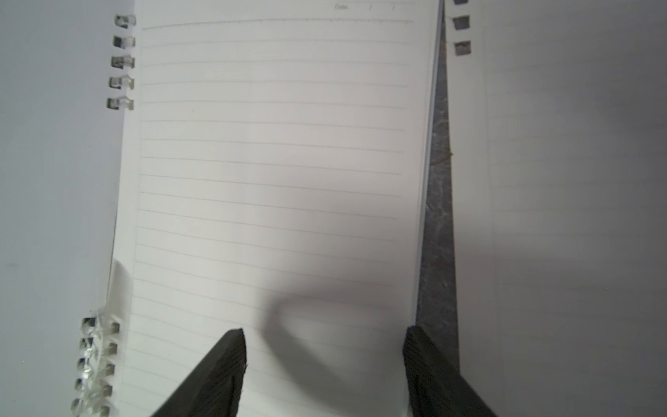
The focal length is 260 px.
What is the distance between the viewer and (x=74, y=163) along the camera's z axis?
0.468 feet

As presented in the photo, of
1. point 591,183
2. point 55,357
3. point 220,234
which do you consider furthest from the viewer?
point 55,357

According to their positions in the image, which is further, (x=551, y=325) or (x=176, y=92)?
(x=176, y=92)

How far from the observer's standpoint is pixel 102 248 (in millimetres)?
136

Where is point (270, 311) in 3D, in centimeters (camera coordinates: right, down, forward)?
(-2.9, 4.3, 11.6)

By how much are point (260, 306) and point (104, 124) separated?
0.422 ft

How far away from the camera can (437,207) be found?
10.4 centimetres

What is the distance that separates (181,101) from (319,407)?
0.147m

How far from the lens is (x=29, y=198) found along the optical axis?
149 millimetres

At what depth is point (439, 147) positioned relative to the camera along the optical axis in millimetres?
104

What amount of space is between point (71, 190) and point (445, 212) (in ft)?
0.648

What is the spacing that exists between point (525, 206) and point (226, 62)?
13.9 centimetres

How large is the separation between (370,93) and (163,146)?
0.105m

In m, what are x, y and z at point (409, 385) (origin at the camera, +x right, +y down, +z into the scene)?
(0.027, 0.059, 0.095)

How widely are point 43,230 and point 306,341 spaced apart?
16.7 centimetres

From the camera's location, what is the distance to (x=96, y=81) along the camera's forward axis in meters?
0.141

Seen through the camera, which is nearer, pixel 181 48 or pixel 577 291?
pixel 577 291

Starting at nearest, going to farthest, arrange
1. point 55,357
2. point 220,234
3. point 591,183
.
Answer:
point 591,183
point 220,234
point 55,357

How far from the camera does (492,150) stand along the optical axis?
0.330 ft

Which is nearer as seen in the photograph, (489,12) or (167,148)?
(489,12)

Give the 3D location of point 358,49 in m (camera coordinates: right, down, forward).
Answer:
(0.010, -0.063, 0.110)

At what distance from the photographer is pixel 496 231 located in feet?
0.327

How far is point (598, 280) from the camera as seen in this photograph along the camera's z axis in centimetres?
9.3
